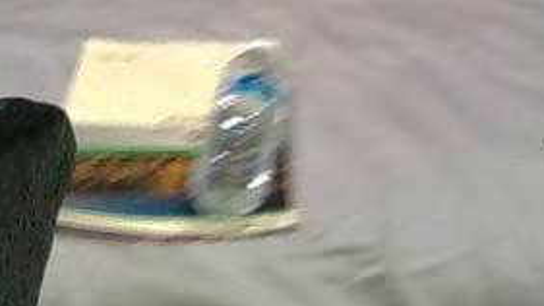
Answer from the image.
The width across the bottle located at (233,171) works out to 5.7 cm.
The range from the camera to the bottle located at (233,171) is 58.6 cm.
